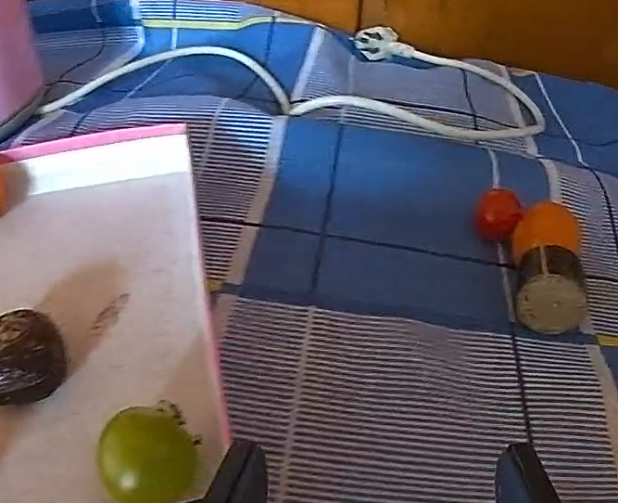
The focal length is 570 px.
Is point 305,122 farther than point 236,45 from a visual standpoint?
No

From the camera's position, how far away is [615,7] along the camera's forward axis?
0.43 metres

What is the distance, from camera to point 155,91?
38.4cm

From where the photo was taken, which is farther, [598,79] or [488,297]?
[598,79]

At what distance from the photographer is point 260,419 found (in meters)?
0.20

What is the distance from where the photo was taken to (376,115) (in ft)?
1.15

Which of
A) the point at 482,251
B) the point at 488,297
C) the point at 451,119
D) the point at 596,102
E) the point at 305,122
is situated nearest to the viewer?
the point at 488,297

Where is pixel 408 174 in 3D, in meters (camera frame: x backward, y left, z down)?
(-0.322, -0.056, -0.045)

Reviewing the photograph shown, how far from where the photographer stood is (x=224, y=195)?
31.1cm

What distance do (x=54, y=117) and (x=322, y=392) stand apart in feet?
0.92

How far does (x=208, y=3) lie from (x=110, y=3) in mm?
89

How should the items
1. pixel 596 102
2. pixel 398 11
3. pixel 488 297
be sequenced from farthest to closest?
pixel 398 11, pixel 596 102, pixel 488 297

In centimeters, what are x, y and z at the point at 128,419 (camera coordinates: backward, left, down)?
(-16.5, 5.7, 5.0)

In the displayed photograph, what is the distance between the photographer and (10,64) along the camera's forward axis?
34.1 centimetres

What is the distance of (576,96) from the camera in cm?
43.4

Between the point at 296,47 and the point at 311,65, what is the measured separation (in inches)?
1.33

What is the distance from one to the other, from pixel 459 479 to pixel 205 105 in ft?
0.87

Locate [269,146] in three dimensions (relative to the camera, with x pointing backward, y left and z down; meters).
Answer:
(-0.330, 0.024, -0.062)

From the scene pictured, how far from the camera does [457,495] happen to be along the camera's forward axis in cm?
18.1

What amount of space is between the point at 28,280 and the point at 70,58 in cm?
28.6

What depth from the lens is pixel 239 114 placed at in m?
0.34

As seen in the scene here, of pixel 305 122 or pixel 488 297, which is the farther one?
pixel 305 122

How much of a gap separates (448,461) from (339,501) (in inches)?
1.73
